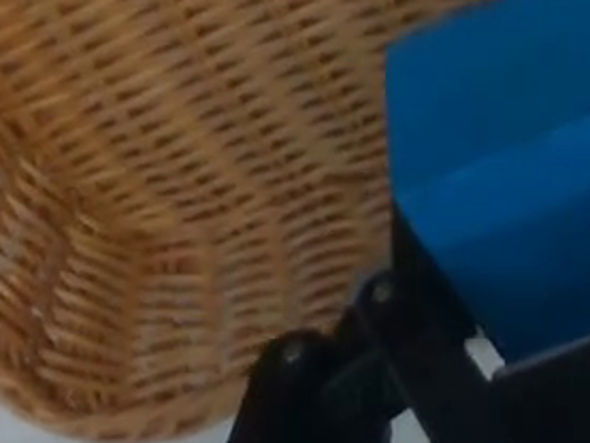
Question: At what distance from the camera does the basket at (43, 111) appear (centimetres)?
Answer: The estimated depth of the basket at (43, 111) from the camera is 36.6 centimetres.

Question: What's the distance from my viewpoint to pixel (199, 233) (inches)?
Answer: Pixel (199, 233) lies at roughly 15.0 inches from the camera.

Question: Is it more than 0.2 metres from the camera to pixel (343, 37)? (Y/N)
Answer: Y

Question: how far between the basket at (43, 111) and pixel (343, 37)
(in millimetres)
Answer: The straight-line distance between the basket at (43, 111) and pixel (343, 37) is 86 millimetres.

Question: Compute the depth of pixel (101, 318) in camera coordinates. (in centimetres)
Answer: Pixel (101, 318) appears at a camera distance of 37.9 centimetres.

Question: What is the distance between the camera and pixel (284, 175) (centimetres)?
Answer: The distance between the lens and pixel (284, 175) is 36.8 centimetres.

